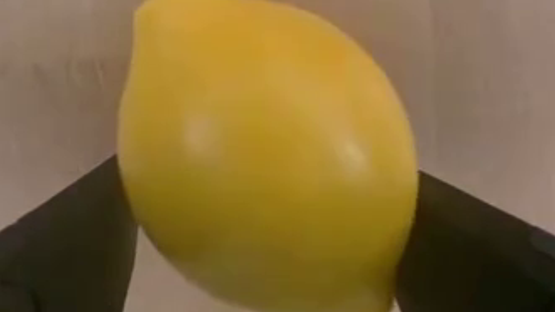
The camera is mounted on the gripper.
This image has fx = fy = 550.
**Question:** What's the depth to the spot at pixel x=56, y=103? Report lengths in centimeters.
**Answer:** 9.9 cm

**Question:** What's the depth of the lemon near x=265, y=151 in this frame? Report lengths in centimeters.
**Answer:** 7.7 cm

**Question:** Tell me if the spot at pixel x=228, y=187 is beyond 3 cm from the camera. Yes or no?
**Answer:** yes

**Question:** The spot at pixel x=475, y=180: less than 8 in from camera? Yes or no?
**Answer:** yes

